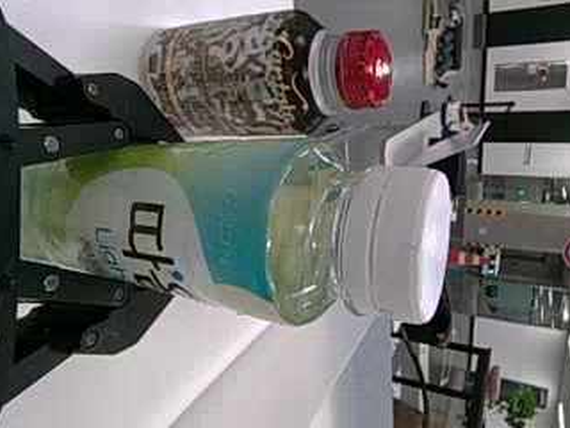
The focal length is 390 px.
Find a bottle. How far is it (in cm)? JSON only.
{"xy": [253, 75], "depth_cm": 18.8}
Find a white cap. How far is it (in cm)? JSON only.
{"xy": [398, 225], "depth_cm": 9.4}
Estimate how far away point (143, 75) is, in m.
0.22
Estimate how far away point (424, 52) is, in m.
4.38
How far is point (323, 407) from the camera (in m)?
0.47
